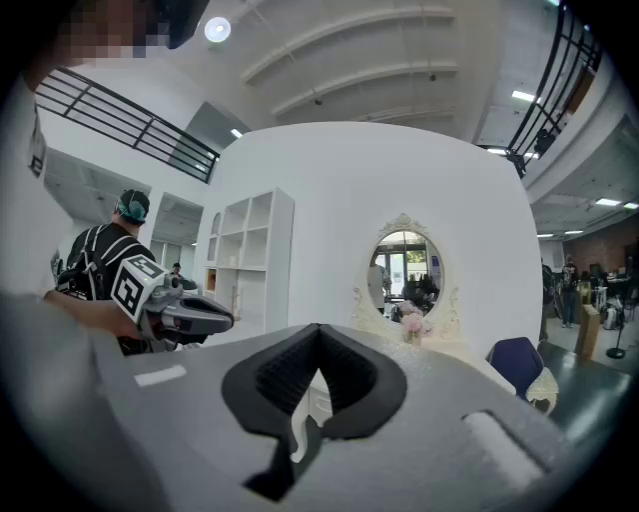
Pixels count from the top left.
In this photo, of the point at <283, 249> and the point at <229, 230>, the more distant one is the point at <229, 230>.
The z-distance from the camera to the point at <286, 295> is 116 centimetres.
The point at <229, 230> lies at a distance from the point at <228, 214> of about 17 centimetres.
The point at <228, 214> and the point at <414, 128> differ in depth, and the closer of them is the point at <414, 128>.
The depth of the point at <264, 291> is 130 centimetres.
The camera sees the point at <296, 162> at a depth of 139 centimetres.
